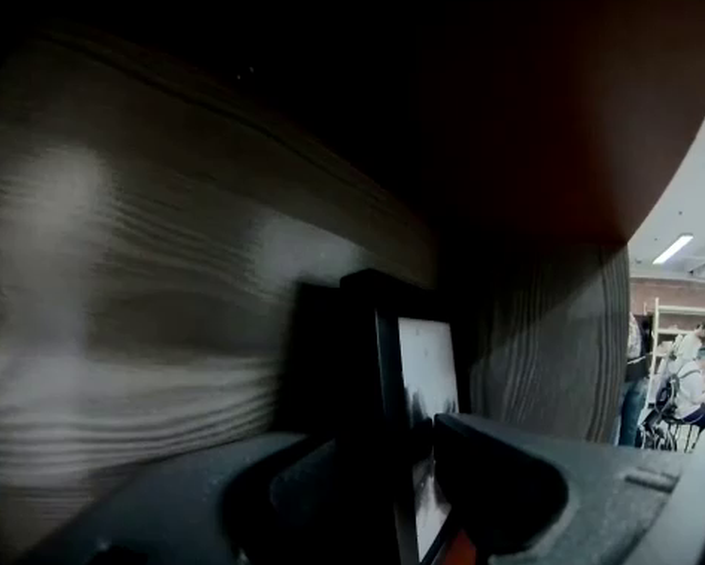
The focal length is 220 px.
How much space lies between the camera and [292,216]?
8.5cm

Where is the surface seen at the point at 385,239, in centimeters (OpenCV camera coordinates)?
(1.7, -2.3, 12.0)

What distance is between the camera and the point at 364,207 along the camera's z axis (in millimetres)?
111

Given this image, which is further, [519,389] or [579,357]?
[519,389]

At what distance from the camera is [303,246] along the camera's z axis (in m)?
0.09

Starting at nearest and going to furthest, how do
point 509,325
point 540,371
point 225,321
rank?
point 225,321
point 540,371
point 509,325

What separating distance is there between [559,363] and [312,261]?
0.16 meters

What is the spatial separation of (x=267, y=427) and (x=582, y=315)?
18.6 cm

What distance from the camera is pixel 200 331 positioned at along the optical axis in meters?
0.06

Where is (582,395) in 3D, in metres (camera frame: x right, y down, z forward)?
(0.141, 0.070, 0.084)

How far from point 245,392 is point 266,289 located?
0.04 metres

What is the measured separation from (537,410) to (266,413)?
0.16m

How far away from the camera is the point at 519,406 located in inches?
4.40

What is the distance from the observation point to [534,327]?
0.388 feet

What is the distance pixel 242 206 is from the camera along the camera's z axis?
0.07 m

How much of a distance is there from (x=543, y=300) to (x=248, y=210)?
17.1 cm

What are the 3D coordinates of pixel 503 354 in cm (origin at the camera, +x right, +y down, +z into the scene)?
(10.5, 5.0, 13.0)

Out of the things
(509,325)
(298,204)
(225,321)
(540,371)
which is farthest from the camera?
(509,325)

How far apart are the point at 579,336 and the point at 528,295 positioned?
1.75 inches

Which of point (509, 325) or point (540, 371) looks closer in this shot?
point (540, 371)

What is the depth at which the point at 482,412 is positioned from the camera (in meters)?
0.13

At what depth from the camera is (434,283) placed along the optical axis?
154 millimetres

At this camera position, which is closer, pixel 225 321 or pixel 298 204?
pixel 225 321
